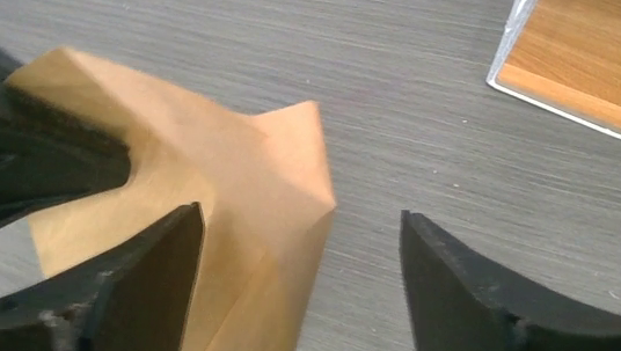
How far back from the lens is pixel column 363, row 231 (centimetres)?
About 43 cm.
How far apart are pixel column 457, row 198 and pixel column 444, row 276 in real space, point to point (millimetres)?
About 340 mm.
